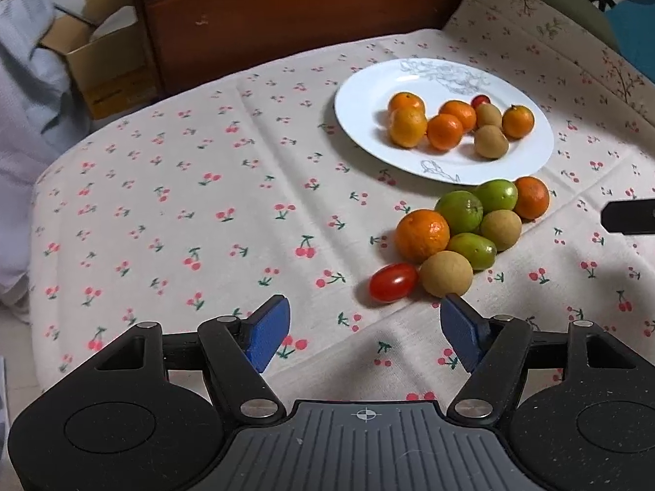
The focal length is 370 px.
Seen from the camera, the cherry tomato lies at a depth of 7.9 in.
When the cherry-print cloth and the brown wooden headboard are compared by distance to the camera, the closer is the cherry-print cloth.
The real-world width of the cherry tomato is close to 0.8 in.
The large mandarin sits 8.3 in from the camera.
